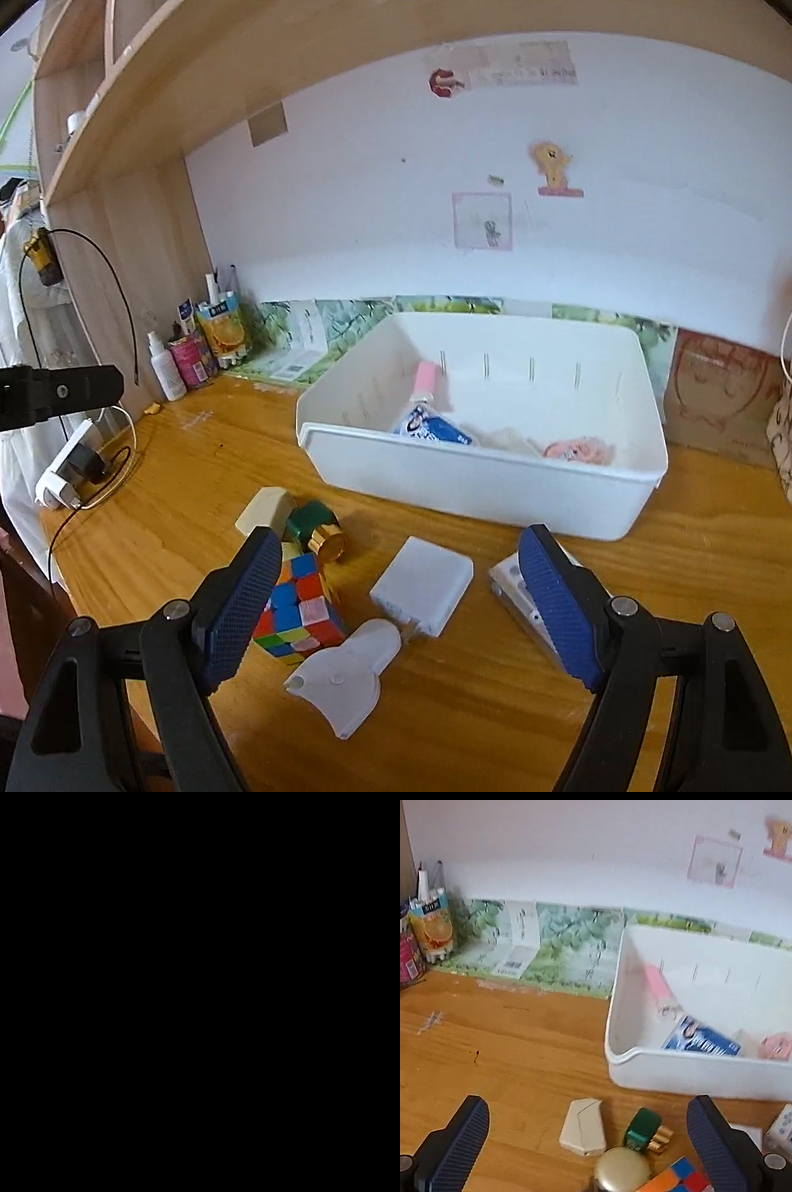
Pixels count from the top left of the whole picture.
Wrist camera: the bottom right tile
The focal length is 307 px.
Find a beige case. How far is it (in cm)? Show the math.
Location: (584, 1127)
Opposite edges: (561, 1130), (603, 1125)
Apparent size = √((603 - 561)² + (1130 - 1125)²) = 42 px
Physical size ≈ 4.3 cm
Distance from the camera = focal length × physical size / apparent size = 307 × 4.3 / 42 = 31.4 cm
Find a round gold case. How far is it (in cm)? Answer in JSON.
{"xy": [622, 1177], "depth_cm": 26.6}
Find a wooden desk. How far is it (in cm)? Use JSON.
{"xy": [509, 1065], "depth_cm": 38.5}
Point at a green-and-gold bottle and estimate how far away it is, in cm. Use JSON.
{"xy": [646, 1132], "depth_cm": 27.9}
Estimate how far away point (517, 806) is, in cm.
38.5
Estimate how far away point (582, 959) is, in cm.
53.9
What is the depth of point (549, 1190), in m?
0.27
